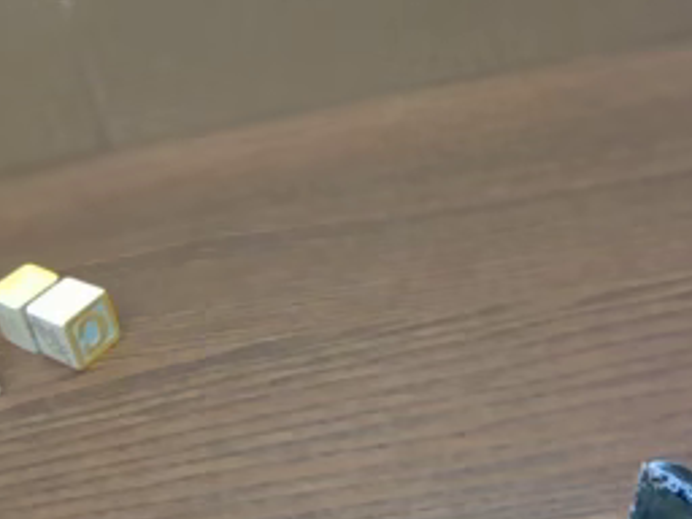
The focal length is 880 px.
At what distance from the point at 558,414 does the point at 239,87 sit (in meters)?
0.35

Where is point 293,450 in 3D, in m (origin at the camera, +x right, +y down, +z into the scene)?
(-0.022, 0.075, 0.357)

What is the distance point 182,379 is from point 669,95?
341 mm

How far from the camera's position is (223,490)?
344 millimetres

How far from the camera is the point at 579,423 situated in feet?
1.14

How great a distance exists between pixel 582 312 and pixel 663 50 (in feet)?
0.93

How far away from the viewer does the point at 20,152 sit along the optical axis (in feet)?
2.06

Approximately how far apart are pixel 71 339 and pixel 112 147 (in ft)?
0.84

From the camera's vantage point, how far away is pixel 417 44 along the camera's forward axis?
607 mm

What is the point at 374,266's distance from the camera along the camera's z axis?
455mm

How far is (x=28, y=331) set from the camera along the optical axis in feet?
1.40

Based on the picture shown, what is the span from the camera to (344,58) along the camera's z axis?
608mm

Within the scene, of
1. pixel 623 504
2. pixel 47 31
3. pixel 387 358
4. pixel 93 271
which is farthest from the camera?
pixel 47 31

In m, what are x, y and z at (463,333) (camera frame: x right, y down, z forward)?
(0.049, 0.032, 0.401)

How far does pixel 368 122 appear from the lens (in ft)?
1.95

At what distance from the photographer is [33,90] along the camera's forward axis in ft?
1.99

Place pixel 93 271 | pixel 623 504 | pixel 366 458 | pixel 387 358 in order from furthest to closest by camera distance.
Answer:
pixel 93 271 → pixel 387 358 → pixel 366 458 → pixel 623 504

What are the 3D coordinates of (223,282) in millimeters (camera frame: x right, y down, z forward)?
(-66, 12, 463)

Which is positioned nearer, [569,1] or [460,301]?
[460,301]

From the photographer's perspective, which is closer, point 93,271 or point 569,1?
point 93,271

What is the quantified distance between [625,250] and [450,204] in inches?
3.78

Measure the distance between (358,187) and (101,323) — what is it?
0.18m

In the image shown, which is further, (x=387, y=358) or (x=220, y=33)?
(x=220, y=33)
